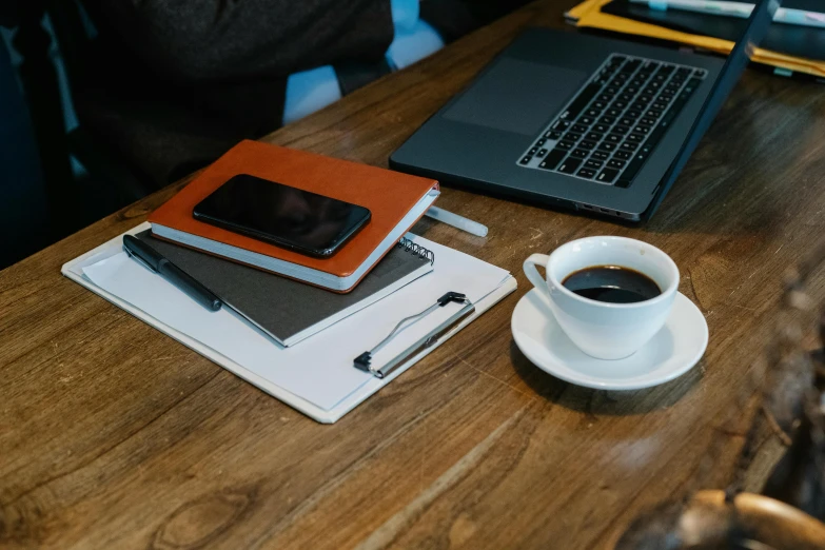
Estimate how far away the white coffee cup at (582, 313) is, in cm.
62.7
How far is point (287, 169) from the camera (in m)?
0.806
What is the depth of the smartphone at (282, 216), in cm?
78.1
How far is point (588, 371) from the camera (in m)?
0.648
